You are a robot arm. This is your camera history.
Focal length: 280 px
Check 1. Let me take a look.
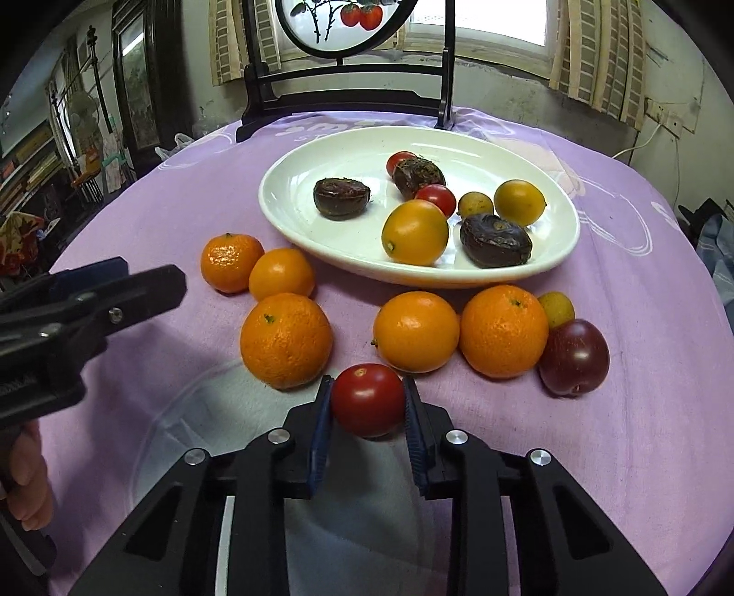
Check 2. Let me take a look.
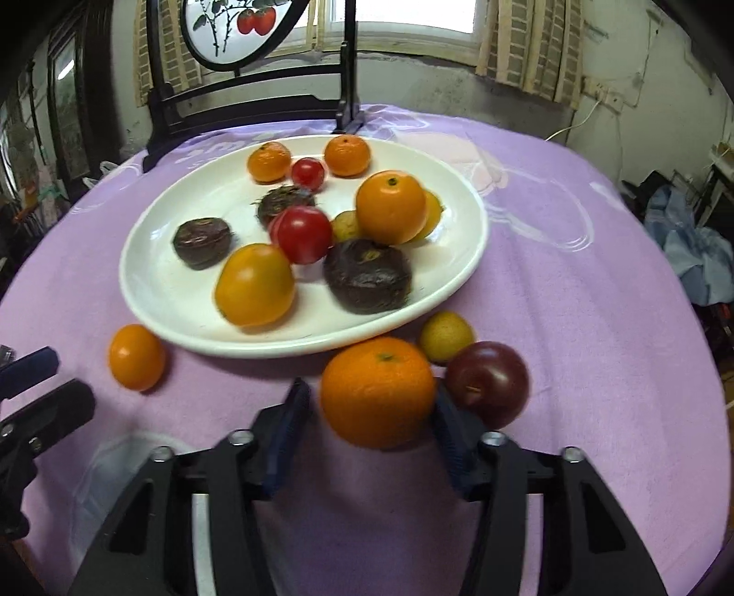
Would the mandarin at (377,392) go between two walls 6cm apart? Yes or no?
yes
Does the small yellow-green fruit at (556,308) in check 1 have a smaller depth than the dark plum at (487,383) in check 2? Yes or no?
no
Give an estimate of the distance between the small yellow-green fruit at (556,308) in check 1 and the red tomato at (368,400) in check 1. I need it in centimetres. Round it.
approximately 11cm
